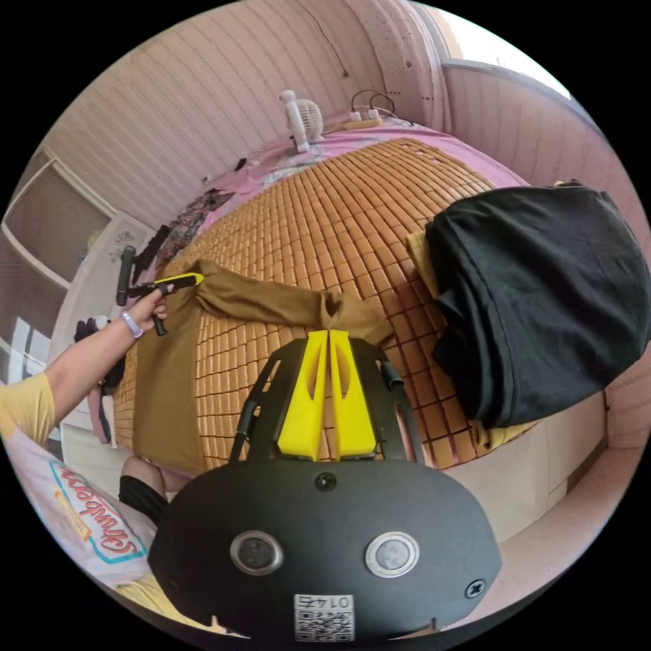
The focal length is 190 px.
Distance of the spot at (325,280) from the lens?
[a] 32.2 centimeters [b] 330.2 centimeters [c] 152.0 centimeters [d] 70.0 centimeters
a
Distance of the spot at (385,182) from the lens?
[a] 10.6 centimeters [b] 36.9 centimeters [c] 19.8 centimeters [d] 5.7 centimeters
b
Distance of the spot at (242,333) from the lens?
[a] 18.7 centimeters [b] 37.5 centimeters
b
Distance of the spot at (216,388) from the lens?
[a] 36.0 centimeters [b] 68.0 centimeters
a
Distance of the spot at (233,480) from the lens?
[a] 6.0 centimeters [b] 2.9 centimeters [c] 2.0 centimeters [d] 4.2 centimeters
d
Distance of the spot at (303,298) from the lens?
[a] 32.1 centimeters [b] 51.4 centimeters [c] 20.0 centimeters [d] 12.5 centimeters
a
